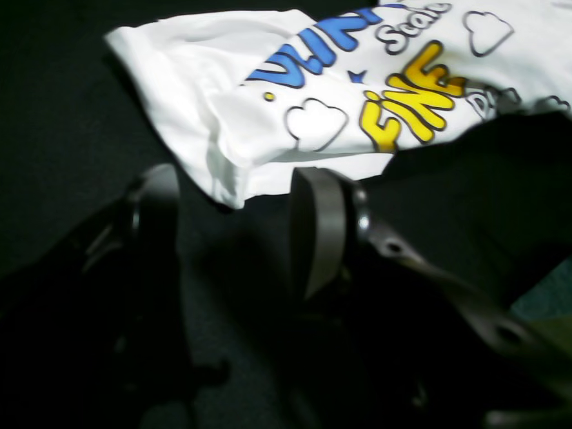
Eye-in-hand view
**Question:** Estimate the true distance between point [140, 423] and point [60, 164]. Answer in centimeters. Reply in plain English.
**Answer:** distance from point [140, 423] to point [60, 164] is roughly 18.9 centimeters

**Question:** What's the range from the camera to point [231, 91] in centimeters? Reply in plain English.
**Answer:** Seen from the camera, point [231, 91] lies at a depth of 25.9 centimeters.

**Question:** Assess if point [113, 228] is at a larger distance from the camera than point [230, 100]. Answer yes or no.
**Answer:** no

